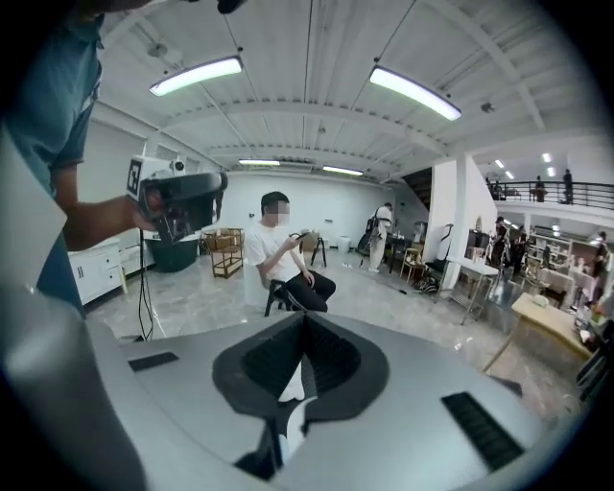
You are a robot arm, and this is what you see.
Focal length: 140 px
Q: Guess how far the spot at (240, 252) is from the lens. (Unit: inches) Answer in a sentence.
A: The spot at (240, 252) has a depth from the camera of 132 inches.
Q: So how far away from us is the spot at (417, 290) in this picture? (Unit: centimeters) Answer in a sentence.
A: The camera is separated from the spot at (417, 290) by 236 centimeters.
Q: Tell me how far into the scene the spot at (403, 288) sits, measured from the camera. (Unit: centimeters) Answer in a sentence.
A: Measured from the camera, the spot at (403, 288) is 247 centimeters away.
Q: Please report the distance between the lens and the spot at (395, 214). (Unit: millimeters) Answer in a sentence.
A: The spot at (395, 214) has a depth from the camera of 5334 millimeters.
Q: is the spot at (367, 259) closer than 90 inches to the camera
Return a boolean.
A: false
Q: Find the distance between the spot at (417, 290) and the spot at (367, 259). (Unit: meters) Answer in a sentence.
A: The estimated distance from the spot at (367, 259) to the spot at (417, 290) is 2.21 meters.
